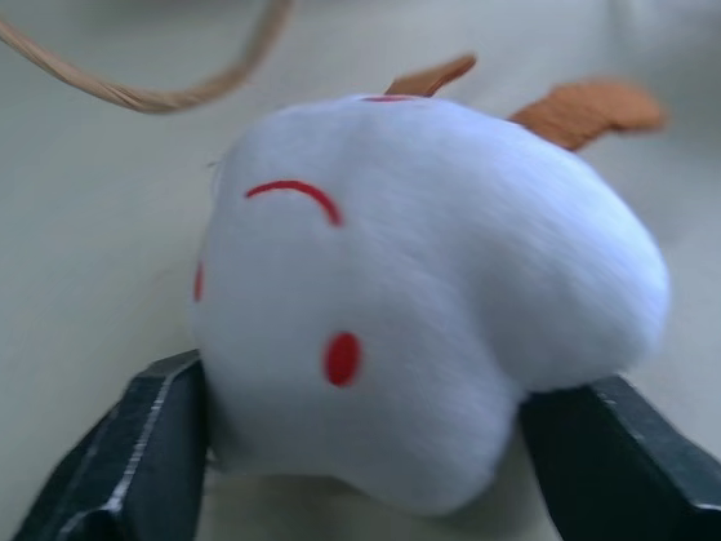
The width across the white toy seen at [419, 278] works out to 71 mm.
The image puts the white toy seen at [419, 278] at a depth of 72 mm.
